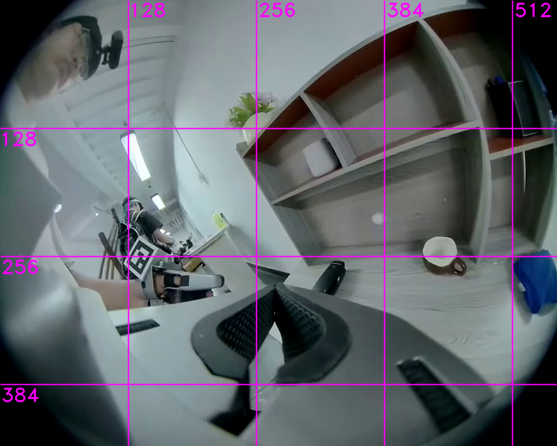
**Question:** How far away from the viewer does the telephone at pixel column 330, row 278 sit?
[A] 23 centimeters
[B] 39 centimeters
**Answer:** B

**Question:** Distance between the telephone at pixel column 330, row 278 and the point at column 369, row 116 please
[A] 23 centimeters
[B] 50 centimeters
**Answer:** B

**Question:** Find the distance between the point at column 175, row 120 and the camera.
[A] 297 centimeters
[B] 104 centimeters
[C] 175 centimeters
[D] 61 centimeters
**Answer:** B

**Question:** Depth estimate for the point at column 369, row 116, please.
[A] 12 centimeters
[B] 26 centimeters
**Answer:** B

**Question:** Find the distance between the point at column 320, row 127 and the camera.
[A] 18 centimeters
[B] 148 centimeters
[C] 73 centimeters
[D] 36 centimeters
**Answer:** D

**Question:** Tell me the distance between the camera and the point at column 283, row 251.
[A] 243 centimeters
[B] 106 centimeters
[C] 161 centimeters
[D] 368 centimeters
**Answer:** B

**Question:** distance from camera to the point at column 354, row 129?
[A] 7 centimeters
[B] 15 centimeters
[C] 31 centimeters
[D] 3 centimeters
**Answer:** C

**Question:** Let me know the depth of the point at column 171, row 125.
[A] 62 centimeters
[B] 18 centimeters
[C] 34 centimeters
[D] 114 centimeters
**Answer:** D

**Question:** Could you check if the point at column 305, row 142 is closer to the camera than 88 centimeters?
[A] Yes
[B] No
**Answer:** A

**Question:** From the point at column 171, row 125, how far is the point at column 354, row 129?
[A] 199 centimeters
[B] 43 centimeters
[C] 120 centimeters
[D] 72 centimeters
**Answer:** A

